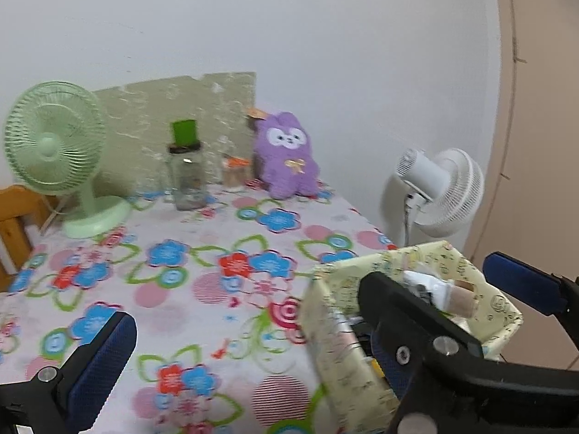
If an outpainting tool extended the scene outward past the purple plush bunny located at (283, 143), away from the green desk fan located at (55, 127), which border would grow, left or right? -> right
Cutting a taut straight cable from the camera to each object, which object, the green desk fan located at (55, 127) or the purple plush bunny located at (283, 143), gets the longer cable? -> the purple plush bunny
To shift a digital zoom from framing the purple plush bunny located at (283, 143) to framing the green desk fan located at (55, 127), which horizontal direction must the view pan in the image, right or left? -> left
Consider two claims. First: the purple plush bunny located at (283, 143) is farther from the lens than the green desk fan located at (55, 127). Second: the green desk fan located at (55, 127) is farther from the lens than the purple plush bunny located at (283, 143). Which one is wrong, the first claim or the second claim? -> the second claim
